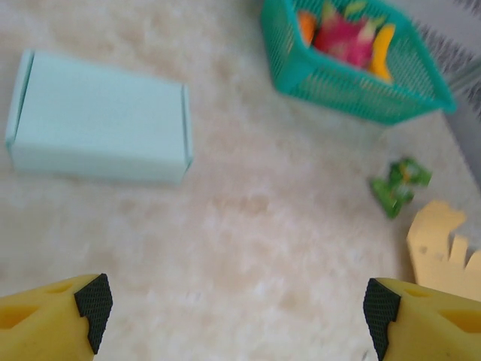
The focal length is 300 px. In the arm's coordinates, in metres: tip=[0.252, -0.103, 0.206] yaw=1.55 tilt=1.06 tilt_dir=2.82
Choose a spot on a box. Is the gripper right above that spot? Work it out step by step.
Box: at (86, 119)
Going straight down, the gripper lands at: (128, 328)
Gap right in the picture ≈ -0.074 m
Gap up in the picture ≈ 0.161 m
Picture right, in the arm's axes = (cos(yaw), sin(yaw)) = (cos(1.55), sin(1.55)) = (0.021, 1.000)
Picture up, in the arm's axes = (-sin(yaw), cos(yaw)) = (-1.000, 0.021)
Move = gap right × picture right + gap up × picture up = -0.074 × (0.021, 1.000) + 0.161 × (-1.000, 0.021) = (-0.163, -0.071) m
Target = tip + move = (0.252, -0.103) + (-0.163, -0.071) = (0.089, -0.174) m
Length of the move = √((-0.163)² + (-0.071)²) = 0.178 m
Lined up (within 0.02 m)? 0.178 ≥ 0.02, so no
